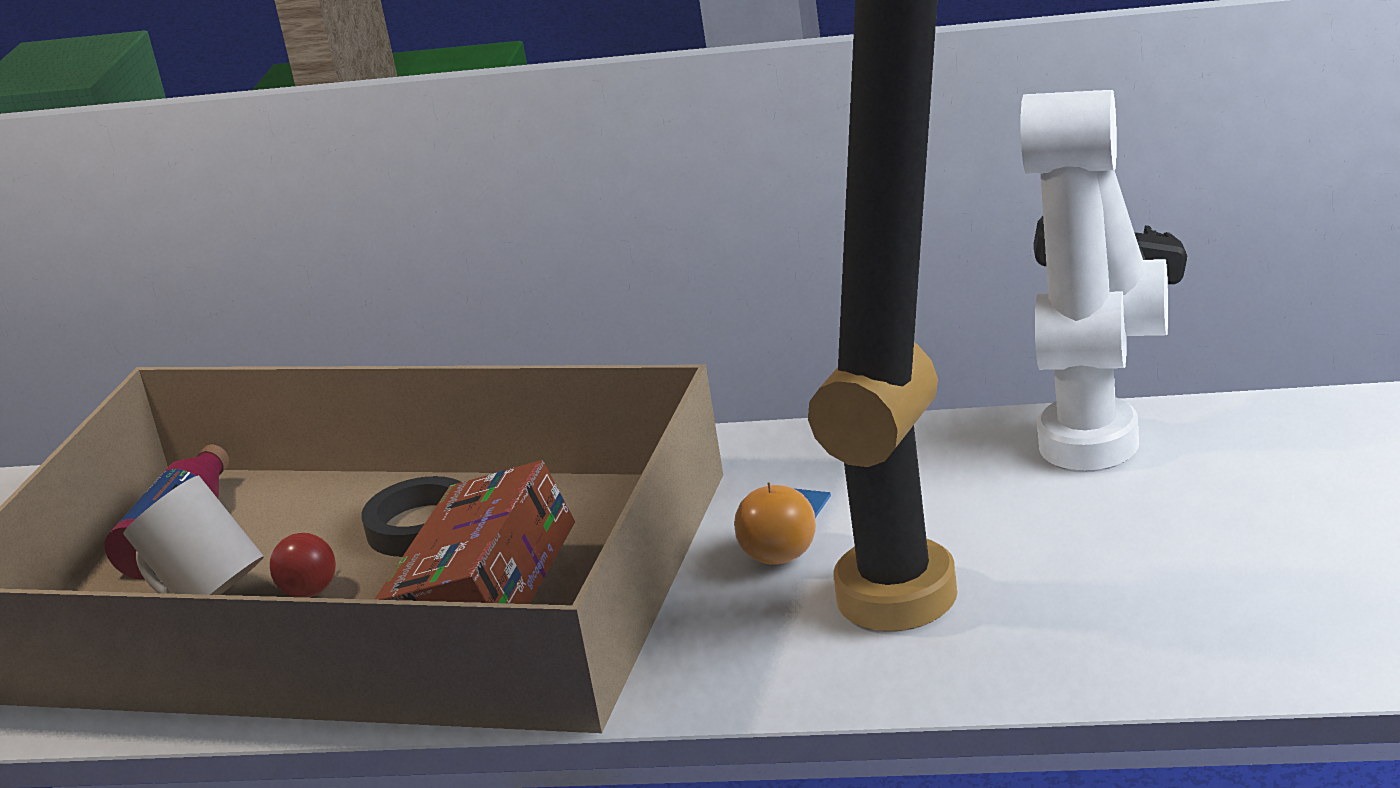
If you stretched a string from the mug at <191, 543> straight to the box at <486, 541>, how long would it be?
0.9 ft.
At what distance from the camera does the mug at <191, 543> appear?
6.4 ft.
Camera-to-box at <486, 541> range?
6.1 ft.
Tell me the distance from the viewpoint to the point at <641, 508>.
6.1 ft.
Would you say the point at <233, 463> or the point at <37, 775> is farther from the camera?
The point at <233, 463>.
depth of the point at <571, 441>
6.9 ft.
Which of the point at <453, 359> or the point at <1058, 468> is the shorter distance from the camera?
The point at <1058, 468>.
